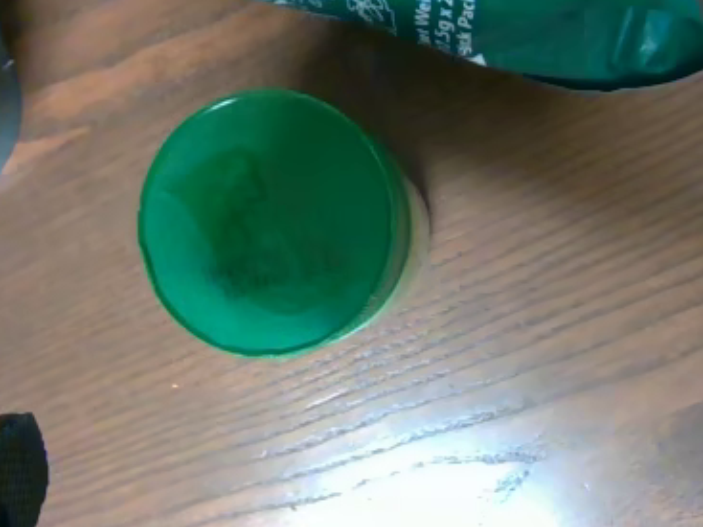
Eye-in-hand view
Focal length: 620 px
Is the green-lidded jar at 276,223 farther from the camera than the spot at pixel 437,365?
No.
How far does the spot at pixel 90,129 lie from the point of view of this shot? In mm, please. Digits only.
254
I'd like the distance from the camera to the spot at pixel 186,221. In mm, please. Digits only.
155
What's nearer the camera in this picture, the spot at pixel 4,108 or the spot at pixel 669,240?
spot at pixel 669,240
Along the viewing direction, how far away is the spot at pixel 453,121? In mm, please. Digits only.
222
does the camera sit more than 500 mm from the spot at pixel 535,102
No.
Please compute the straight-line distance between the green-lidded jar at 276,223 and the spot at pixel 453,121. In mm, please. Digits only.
100
